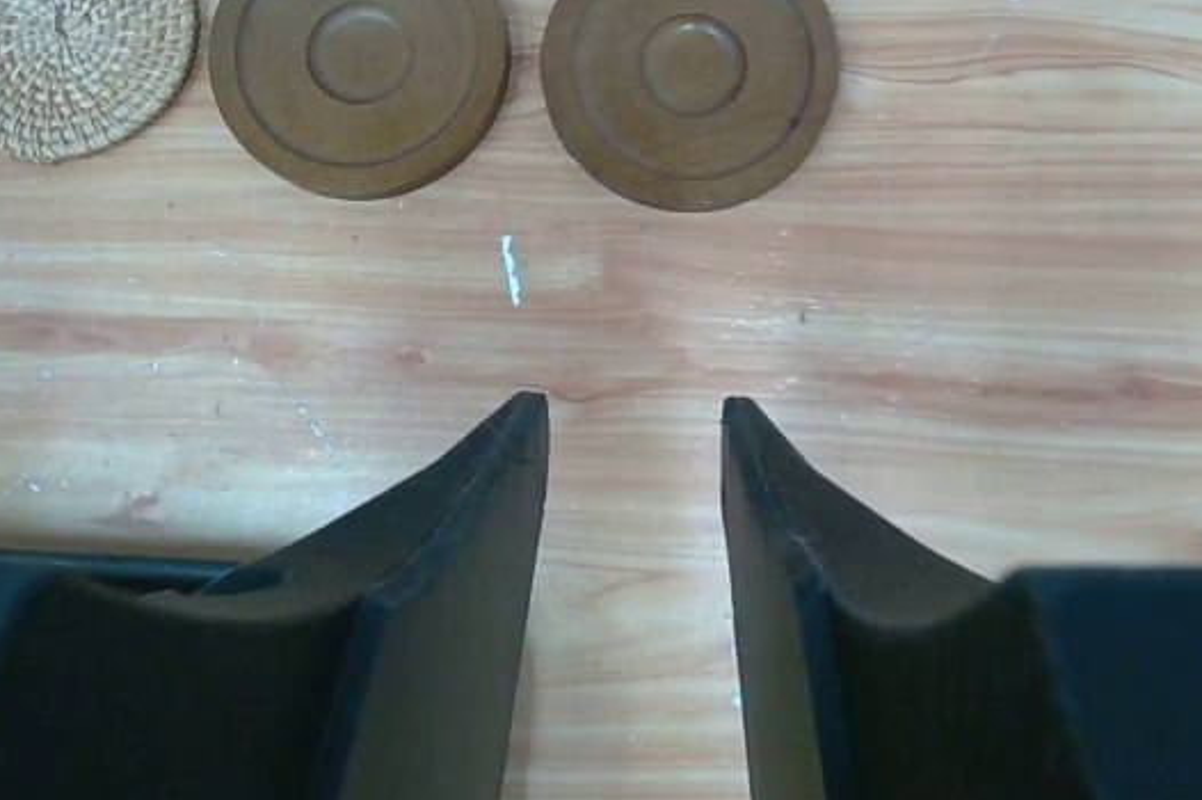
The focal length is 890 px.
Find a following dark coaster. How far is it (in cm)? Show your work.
Location: (359, 35)
Edges: (211, 53), (508, 53)
Apparent span = 508 - 211 = 297 px
Actual span ≈ 11.0 cm
Depth = focal length × actual span / apparent span = 890 × 11.0 / 297 = 33.0 cm
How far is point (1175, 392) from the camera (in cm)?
32.1
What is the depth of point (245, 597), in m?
0.07
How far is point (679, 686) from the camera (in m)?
0.30
